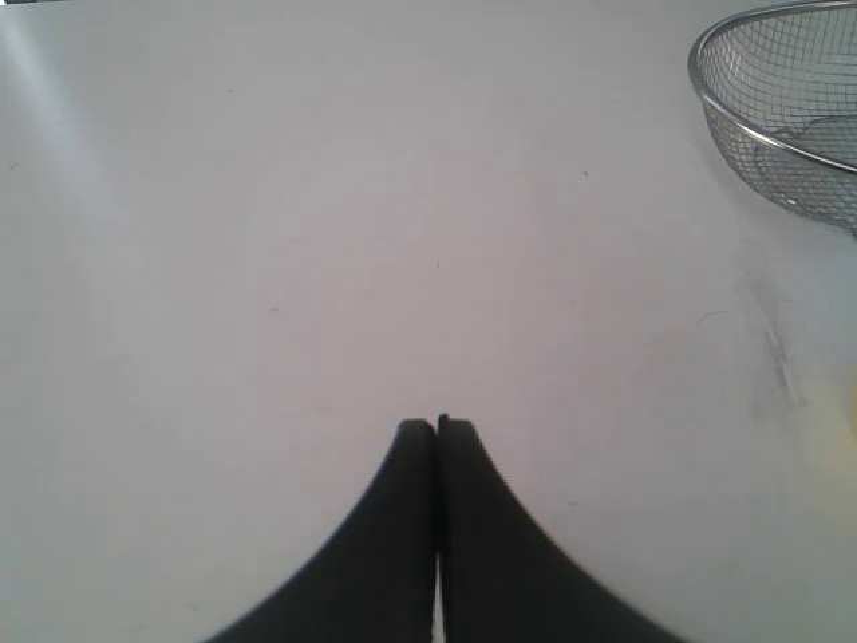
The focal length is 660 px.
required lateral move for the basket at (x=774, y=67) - right
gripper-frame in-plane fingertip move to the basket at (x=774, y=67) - right: 21.9 cm, then up: 5.7 cm
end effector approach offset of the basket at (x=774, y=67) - 34.4 cm
